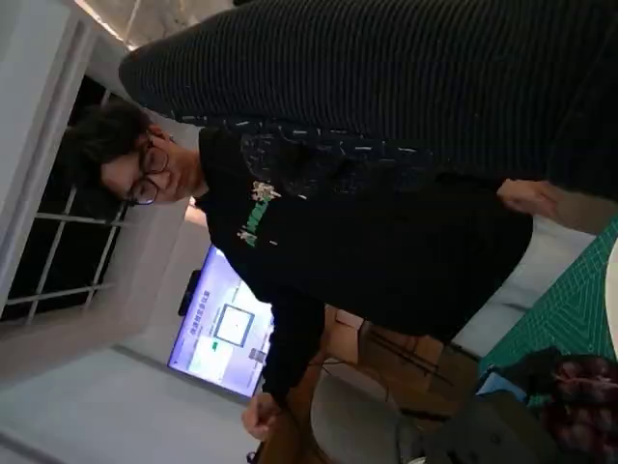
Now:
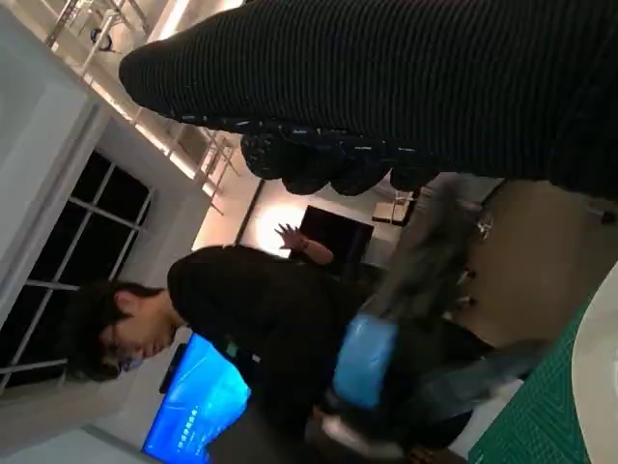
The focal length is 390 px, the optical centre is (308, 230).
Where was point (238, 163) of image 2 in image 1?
hidden
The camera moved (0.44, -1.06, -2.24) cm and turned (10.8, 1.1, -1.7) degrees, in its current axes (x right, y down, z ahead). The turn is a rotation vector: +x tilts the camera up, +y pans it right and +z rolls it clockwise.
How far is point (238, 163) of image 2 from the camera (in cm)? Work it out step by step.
Same point in image 1: hidden, so can't triangulate
Estimated depth ≈ 324.7 cm
